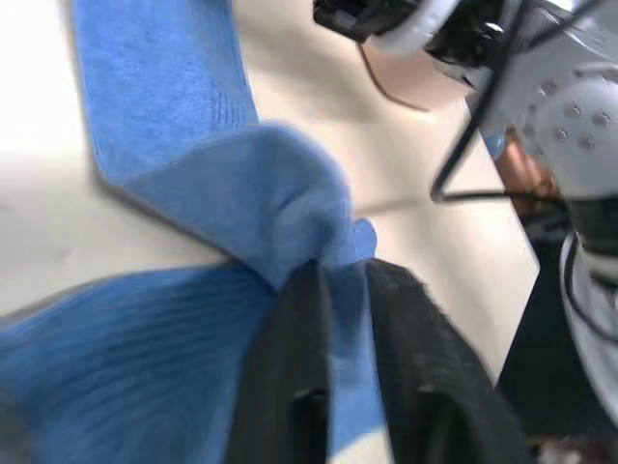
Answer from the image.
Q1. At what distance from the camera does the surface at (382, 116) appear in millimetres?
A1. 311 millimeters.

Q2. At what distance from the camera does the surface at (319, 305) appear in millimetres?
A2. 70 millimeters.

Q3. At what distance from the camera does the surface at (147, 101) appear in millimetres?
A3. 128 millimeters.

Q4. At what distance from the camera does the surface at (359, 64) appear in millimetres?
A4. 312 millimeters.

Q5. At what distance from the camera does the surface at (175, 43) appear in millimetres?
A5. 146 millimeters.

